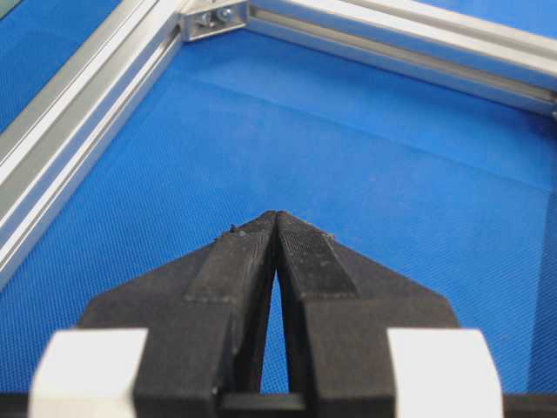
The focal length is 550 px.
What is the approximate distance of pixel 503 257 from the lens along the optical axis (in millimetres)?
245

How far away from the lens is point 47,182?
240mm

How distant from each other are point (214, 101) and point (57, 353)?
9.51 inches

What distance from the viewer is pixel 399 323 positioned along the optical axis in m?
0.07

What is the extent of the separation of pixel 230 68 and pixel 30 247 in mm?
144

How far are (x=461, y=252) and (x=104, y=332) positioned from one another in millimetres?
208

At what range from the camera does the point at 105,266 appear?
0.767 ft

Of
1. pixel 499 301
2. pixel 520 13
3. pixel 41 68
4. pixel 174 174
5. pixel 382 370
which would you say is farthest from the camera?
pixel 520 13

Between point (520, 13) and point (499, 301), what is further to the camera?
point (520, 13)

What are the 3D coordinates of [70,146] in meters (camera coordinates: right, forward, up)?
(-0.089, 0.249, 0.026)

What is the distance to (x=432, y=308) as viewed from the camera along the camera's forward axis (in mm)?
71

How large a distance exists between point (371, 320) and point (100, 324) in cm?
3.4

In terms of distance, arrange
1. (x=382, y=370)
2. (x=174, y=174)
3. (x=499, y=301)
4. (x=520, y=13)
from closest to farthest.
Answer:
(x=382, y=370) < (x=499, y=301) < (x=174, y=174) < (x=520, y=13)

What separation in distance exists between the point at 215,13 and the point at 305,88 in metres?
0.07

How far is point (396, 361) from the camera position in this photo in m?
0.06

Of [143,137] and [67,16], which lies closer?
[143,137]

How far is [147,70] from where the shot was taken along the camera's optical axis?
29.4cm

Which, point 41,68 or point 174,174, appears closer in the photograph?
point 174,174

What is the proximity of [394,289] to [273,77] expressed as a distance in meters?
0.24

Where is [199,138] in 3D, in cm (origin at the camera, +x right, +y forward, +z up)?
(-3.5, 27.8, 3.3)

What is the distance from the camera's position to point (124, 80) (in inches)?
10.89

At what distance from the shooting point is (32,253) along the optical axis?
236 millimetres

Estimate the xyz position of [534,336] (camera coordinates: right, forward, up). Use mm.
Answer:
(108, 224, -53)
